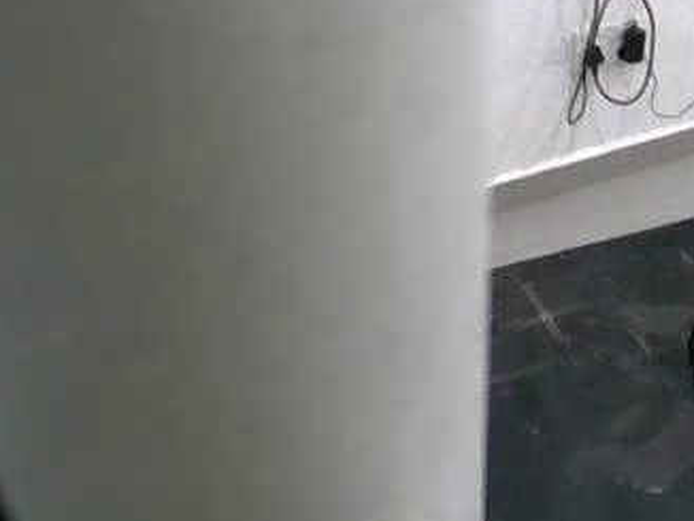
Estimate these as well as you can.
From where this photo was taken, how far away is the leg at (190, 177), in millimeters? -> 49 millimeters
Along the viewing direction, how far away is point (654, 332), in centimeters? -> 35.5 centimeters
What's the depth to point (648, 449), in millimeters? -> 301 millimeters
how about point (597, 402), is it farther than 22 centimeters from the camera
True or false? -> True
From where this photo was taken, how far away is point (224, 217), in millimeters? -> 50 millimeters
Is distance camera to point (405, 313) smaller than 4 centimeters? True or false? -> False
